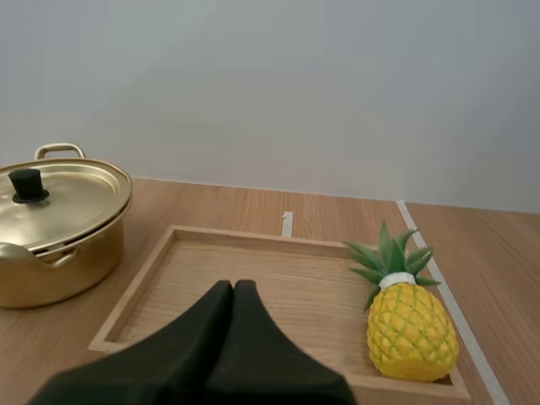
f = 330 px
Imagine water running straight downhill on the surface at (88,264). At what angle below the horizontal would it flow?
77 deg
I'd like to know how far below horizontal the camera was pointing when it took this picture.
30 deg
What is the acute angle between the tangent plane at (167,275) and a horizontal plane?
1 deg
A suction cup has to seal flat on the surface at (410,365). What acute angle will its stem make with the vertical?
89 deg
